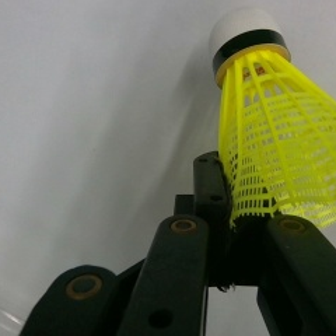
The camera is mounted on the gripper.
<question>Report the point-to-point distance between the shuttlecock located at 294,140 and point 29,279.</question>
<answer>The Euclidean distance from the shuttlecock located at 294,140 to point 29,279 measures 16.1 centimetres.</answer>
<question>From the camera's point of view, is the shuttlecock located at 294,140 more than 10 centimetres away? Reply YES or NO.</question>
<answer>NO</answer>
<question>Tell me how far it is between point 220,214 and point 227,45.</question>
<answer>distance from point 220,214 to point 227,45 is roughly 5.7 centimetres</answer>
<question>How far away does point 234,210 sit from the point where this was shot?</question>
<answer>By my estimate, point 234,210 is 8.2 centimetres from the camera.</answer>
